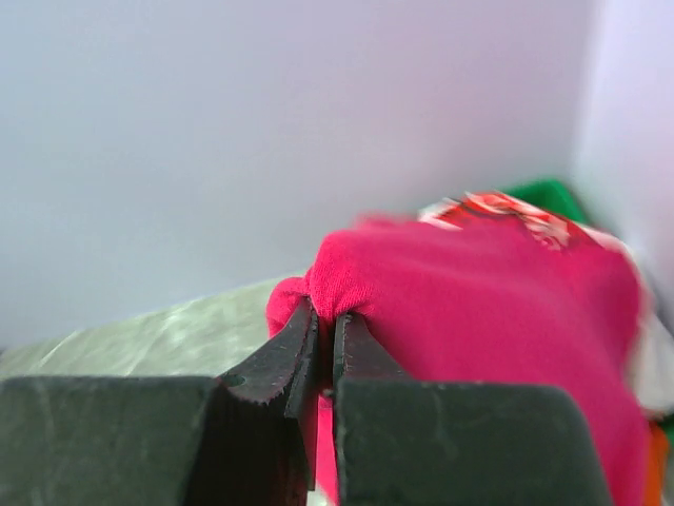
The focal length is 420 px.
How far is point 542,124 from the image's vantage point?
548mm

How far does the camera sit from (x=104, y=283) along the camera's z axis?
72.4cm

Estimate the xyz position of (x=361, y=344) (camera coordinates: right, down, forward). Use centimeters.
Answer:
(0.4, 2.2, 9.6)

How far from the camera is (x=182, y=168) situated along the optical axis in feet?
1.809

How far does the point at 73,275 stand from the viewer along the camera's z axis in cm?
70.4

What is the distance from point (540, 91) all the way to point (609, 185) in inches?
5.61

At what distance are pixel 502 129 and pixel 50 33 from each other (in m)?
0.526

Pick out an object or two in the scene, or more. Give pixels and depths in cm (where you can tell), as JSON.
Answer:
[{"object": "red t-shirt", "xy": [495, 306]}, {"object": "white printed t-shirt", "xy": [506, 214], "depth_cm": 50.1}]

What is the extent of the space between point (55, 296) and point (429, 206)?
0.683 m

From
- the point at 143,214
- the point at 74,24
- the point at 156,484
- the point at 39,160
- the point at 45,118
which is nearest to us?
the point at 156,484

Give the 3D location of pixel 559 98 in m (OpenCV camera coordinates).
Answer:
(0.270, -0.192, 0.518)

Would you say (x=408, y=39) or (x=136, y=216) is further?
(x=136, y=216)

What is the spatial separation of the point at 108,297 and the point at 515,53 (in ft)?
2.500

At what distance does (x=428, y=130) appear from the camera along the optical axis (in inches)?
21.27

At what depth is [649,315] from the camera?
446 millimetres

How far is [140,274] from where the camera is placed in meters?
0.717

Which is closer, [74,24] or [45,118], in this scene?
[74,24]

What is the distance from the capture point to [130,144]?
516 mm
